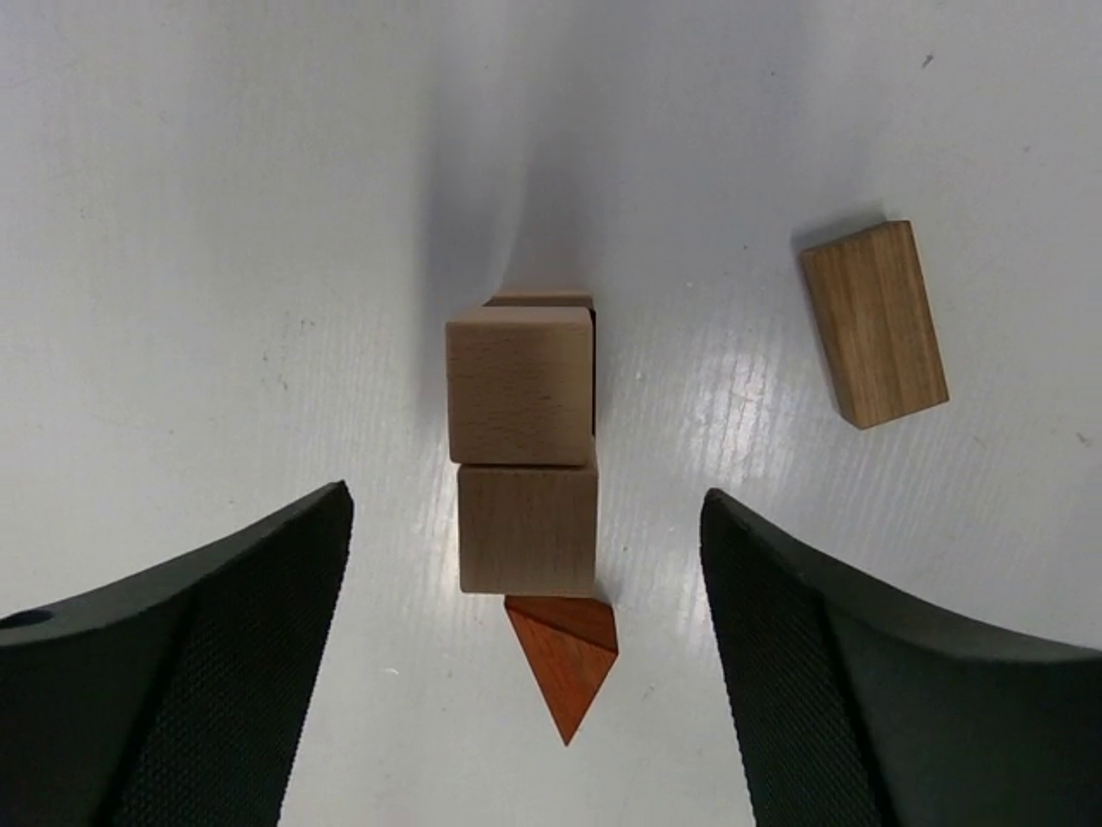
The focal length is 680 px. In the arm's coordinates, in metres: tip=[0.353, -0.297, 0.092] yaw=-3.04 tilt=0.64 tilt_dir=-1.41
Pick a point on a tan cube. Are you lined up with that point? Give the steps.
Tan cube: pixel (519, 360)
Where the gripper would land if lowered straight down: (521, 497)
Offset right in the picture ≈ 0.001 m
Offset up in the picture ≈ 0.033 m
Picture right, in the arm's axes = (cos(yaw), sin(yaw)) = (cos(-3.04), sin(-3.04)) = (-0.995, -0.101)
Picture up, in the arm's axes = (-sin(yaw), cos(yaw)) = (0.101, -0.995)
Move = offset right * picture right + offset up * picture up = 0.001 * (-0.995, -0.101) + 0.033 * (0.101, -0.995) = (0.002, -0.033) m
Target = tip + move = (0.353, -0.297) + (0.002, -0.033) = (0.355, -0.330) m
Distance to move = sqrt(0.002^2 + (-0.033)^2) = 0.033 m
Lined up (within 0.02 m)? 0.033 >= 0.02, so no
